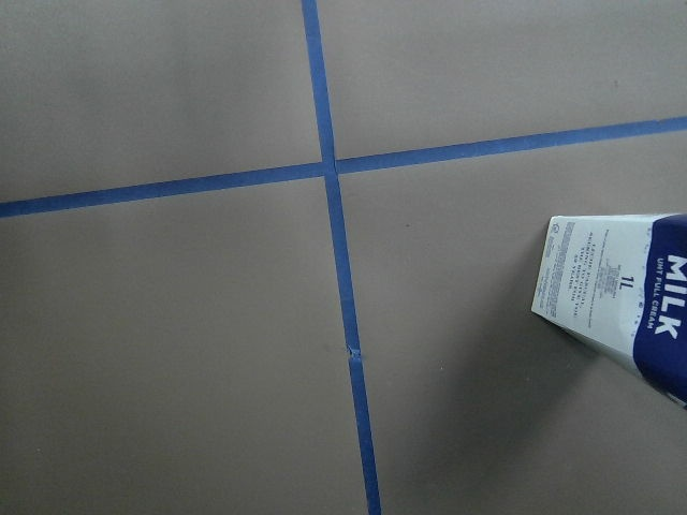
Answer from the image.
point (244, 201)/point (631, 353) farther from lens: point (244, 201)
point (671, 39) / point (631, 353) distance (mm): 237
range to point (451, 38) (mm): 338
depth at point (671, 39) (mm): 343
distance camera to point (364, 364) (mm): 362
